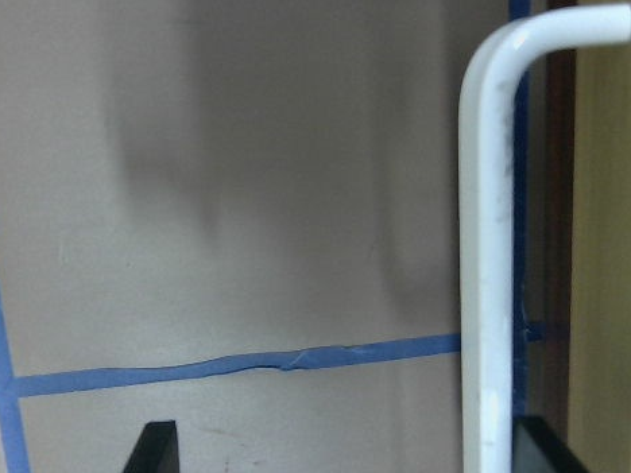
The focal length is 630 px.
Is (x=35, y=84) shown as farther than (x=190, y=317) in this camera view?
No

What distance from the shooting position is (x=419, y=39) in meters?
0.272

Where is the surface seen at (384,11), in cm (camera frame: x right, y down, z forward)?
(3.0, -9.7, 26.7)

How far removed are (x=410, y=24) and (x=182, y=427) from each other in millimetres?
212

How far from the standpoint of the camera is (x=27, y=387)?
28.0 cm

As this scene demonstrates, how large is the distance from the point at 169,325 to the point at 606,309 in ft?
0.599

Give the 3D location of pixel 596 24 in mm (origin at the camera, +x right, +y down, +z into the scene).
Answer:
(63, -47, 141)

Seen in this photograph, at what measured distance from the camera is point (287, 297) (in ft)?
0.953

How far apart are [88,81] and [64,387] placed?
0.138m

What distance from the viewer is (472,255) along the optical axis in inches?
5.18

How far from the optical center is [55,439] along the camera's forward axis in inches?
11.36

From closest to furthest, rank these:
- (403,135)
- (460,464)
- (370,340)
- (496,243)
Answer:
(496,243)
(403,135)
(370,340)
(460,464)

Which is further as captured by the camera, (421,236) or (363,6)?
(421,236)

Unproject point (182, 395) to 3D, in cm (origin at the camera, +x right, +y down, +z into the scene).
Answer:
(-6.2, 7.5, 29.4)

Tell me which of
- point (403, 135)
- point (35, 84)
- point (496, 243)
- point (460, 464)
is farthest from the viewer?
point (460, 464)

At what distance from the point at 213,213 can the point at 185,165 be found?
0.97 inches

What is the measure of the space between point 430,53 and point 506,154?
163 millimetres

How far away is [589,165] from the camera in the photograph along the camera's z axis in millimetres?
183

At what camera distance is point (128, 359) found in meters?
0.285

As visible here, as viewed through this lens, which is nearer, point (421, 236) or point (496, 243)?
point (496, 243)

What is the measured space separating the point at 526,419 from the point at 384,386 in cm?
16.6

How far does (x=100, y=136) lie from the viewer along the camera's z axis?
0.259m

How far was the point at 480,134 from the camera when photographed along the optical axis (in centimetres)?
12.3
